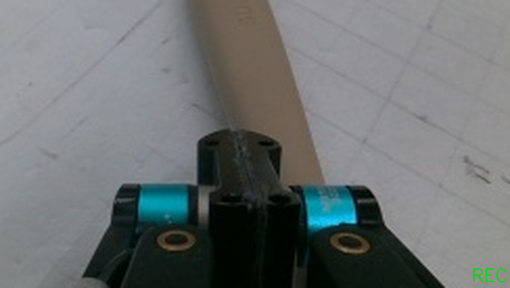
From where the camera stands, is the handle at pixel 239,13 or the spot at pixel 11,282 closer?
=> The spot at pixel 11,282 is closer.
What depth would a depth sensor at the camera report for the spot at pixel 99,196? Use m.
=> Around 0.113 m.
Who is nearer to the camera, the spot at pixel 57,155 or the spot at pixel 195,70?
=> The spot at pixel 57,155 is in front.
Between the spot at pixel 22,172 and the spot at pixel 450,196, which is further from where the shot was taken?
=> That's the spot at pixel 450,196.
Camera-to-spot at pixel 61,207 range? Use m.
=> Roughly 0.109 m from the viewpoint.
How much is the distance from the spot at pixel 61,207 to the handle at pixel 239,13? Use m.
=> Around 0.070 m, point to point.
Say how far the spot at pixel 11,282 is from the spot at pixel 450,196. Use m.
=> Somewhere around 0.118 m.
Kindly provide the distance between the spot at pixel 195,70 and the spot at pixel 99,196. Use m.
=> The distance is about 0.051 m.
